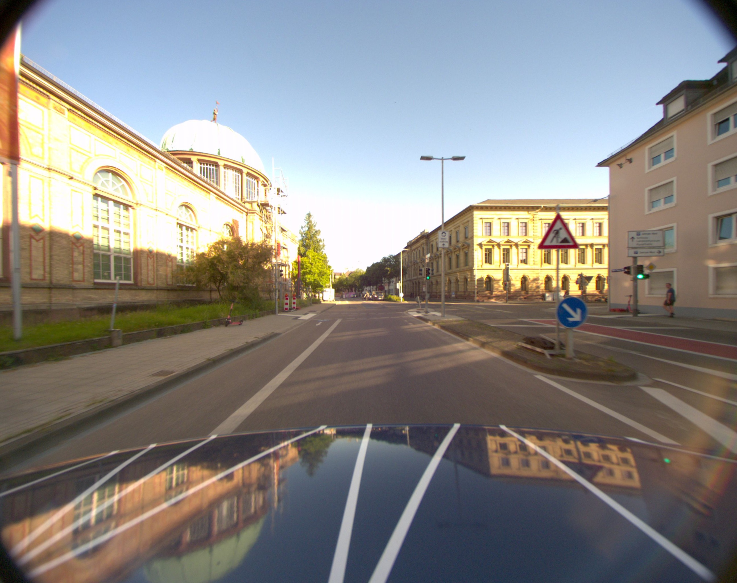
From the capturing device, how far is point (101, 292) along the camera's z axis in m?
12.2

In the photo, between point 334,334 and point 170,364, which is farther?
point 334,334

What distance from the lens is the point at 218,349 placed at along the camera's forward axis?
24.9ft

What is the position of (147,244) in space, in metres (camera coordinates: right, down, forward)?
(-12.70, -2.84, 14.78)

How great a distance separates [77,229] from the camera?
446 inches

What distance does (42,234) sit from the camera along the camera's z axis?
33.0ft

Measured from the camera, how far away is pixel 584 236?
148 ft

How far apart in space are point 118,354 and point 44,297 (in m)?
7.02

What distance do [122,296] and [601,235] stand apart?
62523mm

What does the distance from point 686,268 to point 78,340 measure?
86.9 ft

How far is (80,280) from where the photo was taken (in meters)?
11.4

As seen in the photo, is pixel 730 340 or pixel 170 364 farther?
pixel 730 340

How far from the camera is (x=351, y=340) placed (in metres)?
9.32

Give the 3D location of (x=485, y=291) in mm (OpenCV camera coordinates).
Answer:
(19691, -446, 44161)

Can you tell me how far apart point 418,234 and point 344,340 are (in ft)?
225

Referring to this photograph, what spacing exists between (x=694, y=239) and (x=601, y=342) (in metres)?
12.9

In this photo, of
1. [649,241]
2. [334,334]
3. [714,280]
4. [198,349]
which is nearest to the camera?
[198,349]

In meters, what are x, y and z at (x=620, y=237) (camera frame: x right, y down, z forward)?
(18.00, -4.05, 18.60)

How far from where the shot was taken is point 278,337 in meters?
10.2

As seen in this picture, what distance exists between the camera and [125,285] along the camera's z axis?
534 inches

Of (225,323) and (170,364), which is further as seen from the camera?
(225,323)

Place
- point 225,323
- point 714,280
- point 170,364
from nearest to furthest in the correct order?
point 170,364 → point 225,323 → point 714,280

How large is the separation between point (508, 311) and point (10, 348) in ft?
79.8
